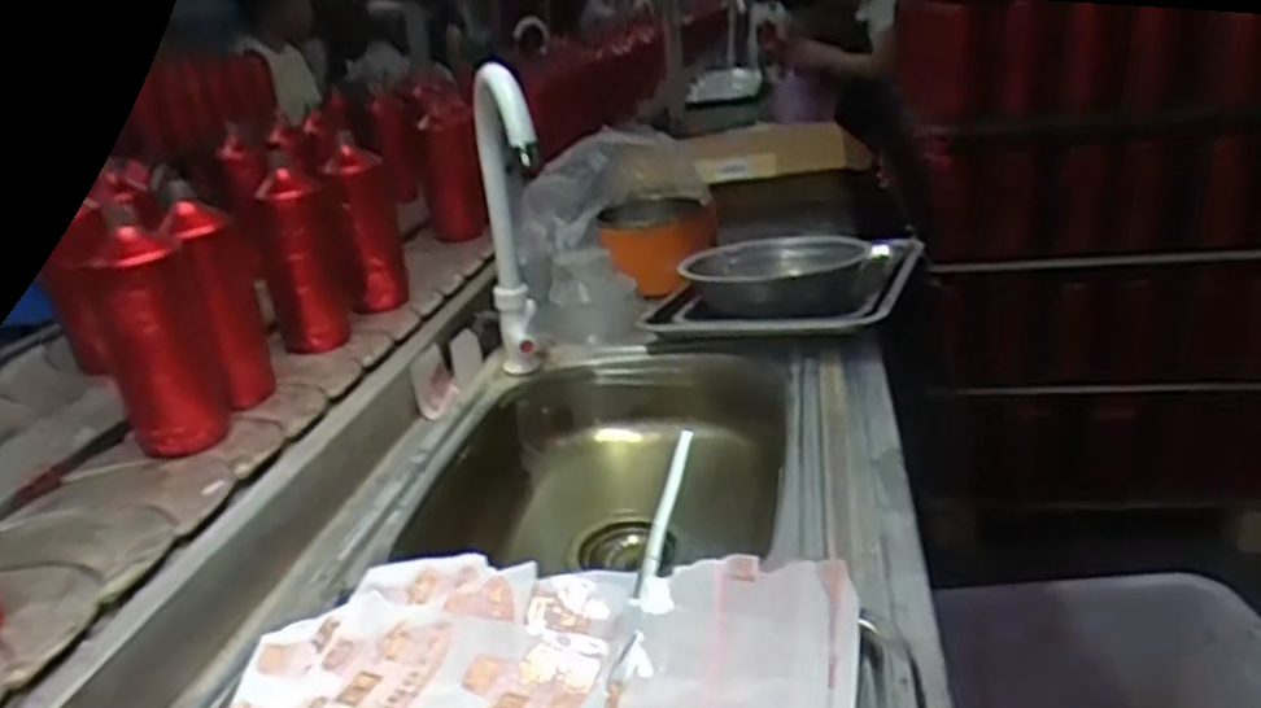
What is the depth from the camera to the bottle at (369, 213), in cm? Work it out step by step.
Edge pixels: (341, 133), (391, 311)
Physical size across the line of sight ≈ 22.1 cm
Apparent size = √((391 - 341)² + (311 - 133)²) = 185 px
Focal length ≈ 900 px
Distance from the camera = focal length × physical size / apparent size = 900 × 22.1 / 185 = 107.5 cm
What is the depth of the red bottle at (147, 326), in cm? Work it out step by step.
Edge pixels: (117, 224), (193, 454)
Physical size across the line of sight ≈ 21.1 cm
Apparent size = √((193 - 117)² + (454 - 224)²) = 242 px
Distance from the camera = focal length × physical size / apparent size = 900 × 21.1 / 242 = 78.5 cm
